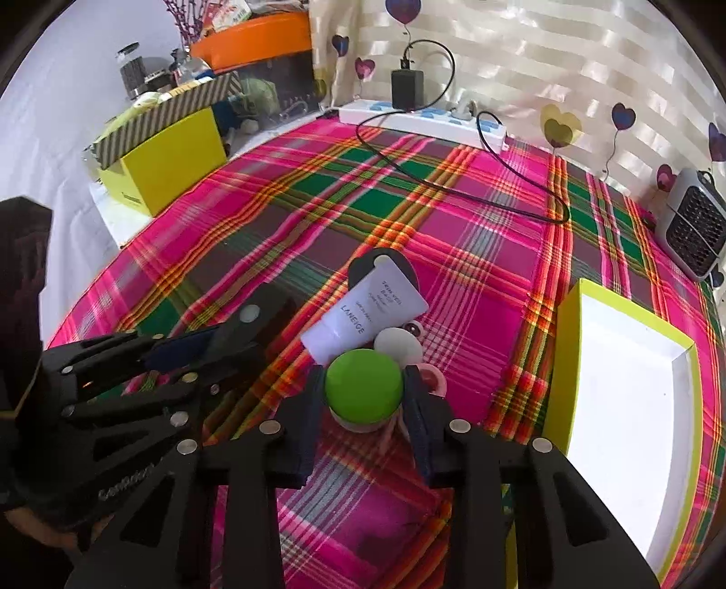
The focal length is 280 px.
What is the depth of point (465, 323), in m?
0.164
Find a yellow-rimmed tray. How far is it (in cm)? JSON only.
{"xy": [563, 354], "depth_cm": 13.0}
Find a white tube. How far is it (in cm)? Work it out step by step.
Pixel: (368, 313)
Opposite edges: (312, 357), (407, 279)
Apparent span = sqrt((407 - 312)**2 + (357 - 279)**2) = 123 px
Real span ~ 6.3 cm
Depth = focal length * real span / apparent span = 280 * 6.3 / 123 = 14.3 cm
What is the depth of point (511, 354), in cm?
14.9
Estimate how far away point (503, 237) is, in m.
0.205
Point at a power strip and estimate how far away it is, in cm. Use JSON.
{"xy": [422, 120], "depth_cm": 32.1}
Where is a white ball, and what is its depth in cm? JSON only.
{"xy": [398, 345], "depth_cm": 13.0}
